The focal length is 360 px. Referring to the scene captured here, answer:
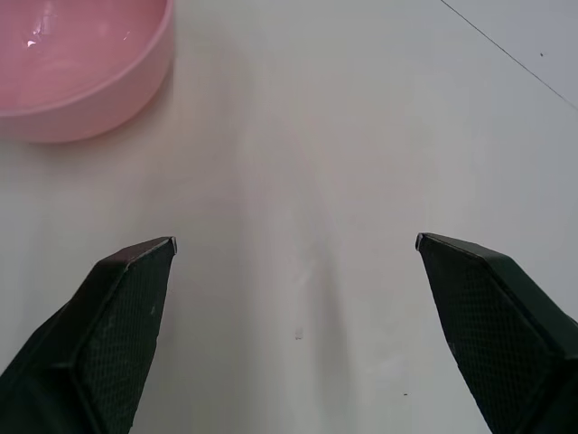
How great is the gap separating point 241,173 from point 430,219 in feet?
0.367

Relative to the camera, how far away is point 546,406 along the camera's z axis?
0.058m

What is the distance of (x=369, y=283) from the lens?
0.188 m

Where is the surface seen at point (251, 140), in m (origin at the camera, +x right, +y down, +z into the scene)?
(-0.020, -0.047, 0.219)

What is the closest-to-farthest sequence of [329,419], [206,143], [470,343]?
[470,343], [329,419], [206,143]

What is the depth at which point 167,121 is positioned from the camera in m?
0.221

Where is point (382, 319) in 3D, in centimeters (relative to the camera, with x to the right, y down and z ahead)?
(5.0, 5.2, 18.0)

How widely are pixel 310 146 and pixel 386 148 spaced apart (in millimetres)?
47

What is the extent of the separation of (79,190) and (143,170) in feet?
0.119

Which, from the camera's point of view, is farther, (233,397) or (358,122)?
(358,122)

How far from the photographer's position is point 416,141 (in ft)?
0.729

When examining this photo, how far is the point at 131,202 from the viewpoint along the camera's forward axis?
199 mm

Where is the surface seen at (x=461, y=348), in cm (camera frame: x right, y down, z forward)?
(4.0, 3.0, 8.0)

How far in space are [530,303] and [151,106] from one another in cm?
22.0

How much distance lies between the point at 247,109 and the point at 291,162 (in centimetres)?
4.6

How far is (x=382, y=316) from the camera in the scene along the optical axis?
7.13 inches

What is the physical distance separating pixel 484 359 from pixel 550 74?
0.272 m

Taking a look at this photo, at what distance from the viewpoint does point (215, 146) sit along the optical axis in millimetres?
217

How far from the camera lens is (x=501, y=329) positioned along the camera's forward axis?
0.067 metres

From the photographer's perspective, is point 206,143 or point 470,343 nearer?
point 470,343

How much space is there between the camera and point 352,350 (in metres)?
0.177

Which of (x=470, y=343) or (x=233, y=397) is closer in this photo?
(x=470, y=343)

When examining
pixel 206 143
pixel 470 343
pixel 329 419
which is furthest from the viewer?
pixel 206 143
